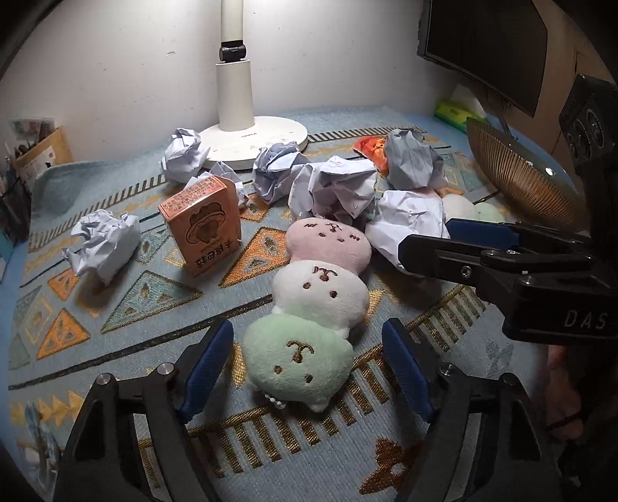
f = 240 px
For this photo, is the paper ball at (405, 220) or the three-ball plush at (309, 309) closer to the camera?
The three-ball plush.
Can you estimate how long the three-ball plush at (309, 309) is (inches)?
2.0 inches.
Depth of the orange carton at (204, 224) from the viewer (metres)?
0.128 metres.
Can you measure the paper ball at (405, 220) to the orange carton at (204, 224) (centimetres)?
12.0 centimetres.
